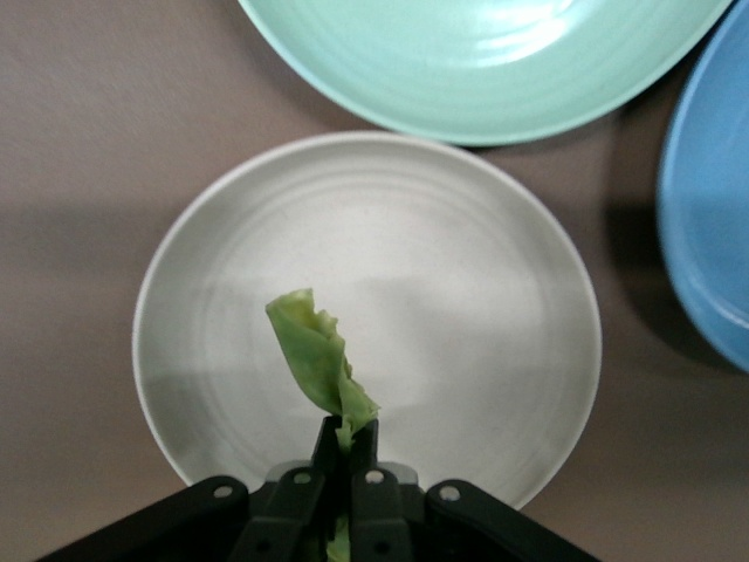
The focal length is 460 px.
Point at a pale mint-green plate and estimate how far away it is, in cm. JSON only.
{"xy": [474, 73], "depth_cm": 17.3}
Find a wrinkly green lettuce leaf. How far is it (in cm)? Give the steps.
Pixel: (313, 348)
Edge pixels: (289, 293), (355, 432)
Apparent size = √((355 − 289)² + (432 − 293)²) = 154 px
Real size ≈ 4.9 cm
Depth = focal length × real size / apparent size = 460 × 4.9 / 154 = 14.6 cm
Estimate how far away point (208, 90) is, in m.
0.184
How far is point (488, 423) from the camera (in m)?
0.218
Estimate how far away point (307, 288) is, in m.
0.199
